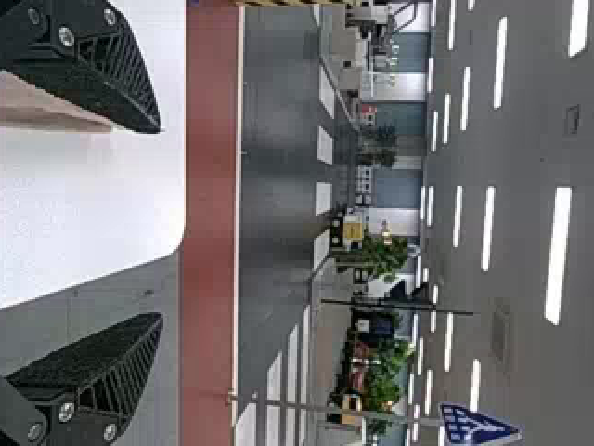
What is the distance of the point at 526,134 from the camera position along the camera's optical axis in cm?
456.5

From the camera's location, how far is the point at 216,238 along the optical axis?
274.3 cm

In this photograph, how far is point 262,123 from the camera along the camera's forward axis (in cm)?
361.6

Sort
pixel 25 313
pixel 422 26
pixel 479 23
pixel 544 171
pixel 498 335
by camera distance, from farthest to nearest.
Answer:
1. pixel 422 26
2. pixel 479 23
3. pixel 498 335
4. pixel 544 171
5. pixel 25 313

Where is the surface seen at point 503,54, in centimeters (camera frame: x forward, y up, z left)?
(561.4, 241.8, -297.6)

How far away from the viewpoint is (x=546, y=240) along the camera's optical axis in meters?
3.859

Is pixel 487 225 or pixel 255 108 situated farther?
pixel 487 225

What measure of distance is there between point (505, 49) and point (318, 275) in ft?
14.660

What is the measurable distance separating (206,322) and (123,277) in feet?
3.373

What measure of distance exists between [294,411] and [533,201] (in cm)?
405.1

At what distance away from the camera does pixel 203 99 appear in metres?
2.450

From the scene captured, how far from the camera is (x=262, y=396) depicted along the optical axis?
3975 millimetres

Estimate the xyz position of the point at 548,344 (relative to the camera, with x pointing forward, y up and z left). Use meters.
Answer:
(3.665, -1.147, -2.369)

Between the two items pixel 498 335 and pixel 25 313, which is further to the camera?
pixel 498 335

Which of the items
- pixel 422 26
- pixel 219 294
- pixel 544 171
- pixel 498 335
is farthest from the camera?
pixel 422 26

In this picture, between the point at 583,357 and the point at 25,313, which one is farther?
the point at 583,357

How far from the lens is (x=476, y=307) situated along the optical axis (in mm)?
6381

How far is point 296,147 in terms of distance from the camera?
16.515ft

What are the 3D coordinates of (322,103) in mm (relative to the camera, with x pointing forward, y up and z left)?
(6813, 2030, -429)

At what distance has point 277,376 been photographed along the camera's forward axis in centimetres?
443.7

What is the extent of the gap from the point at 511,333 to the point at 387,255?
4341 mm

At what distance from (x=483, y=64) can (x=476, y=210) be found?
8.556 feet

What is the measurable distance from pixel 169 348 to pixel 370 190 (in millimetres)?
12592
